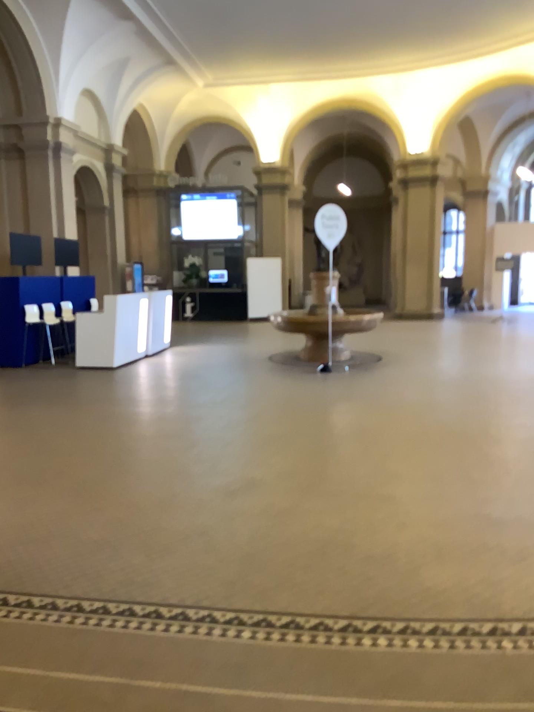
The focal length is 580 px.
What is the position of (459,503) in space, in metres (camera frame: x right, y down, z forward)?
(1.27, 1.02, 3.82)

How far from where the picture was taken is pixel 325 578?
2889 millimetres

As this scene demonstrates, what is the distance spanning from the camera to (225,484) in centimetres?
418

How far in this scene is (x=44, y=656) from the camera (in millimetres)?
2301

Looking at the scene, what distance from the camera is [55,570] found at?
9.75ft

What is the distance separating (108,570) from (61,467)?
174 cm

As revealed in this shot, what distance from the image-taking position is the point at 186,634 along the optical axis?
8.05 feet

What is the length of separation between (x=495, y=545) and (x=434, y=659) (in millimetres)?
1136

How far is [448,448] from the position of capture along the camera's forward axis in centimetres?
491

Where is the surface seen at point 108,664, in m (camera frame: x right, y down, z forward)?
(-0.61, 1.23, 2.26)

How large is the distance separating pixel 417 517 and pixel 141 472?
204cm

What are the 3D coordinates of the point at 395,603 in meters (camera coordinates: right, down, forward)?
(0.59, 1.17, 2.67)

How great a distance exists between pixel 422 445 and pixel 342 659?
115 inches

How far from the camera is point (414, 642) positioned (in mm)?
2393

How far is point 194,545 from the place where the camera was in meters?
3.24

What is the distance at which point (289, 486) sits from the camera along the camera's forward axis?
4117mm
